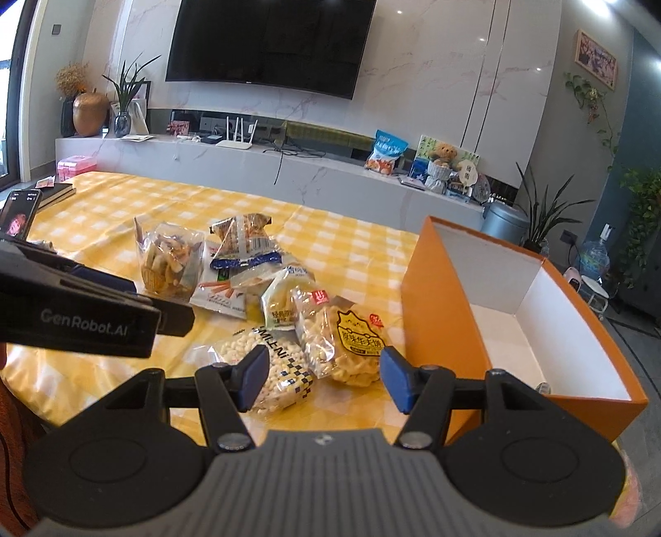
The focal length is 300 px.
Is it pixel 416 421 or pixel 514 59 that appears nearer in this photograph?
pixel 416 421

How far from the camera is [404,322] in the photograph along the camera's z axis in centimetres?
36.7

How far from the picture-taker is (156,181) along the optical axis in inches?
25.17

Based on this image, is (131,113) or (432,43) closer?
(432,43)

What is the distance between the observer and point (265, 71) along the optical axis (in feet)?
4.706

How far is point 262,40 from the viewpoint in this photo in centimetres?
132.9

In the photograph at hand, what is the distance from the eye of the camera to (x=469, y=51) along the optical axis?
128.9 centimetres

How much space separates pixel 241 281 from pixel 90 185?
57.5cm

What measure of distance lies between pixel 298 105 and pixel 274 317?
1704 mm

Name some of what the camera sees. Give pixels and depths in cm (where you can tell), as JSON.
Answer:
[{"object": "cat-label bag", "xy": [351, 343], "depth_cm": 25.9}, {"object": "orange box", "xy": [446, 306], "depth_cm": 24.7}, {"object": "puffed-snack bag", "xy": [273, 364]}]

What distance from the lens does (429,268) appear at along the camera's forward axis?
32.5 cm

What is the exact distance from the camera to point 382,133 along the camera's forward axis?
1.626m

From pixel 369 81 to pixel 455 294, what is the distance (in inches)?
66.63

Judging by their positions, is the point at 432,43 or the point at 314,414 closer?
the point at 314,414

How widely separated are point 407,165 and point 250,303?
5.391 feet

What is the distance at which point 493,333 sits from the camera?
395 millimetres

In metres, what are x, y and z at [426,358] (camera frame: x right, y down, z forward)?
(0.090, 0.070, 0.261)

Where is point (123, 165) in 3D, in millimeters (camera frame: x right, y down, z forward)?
(-1334, -750, 1629)
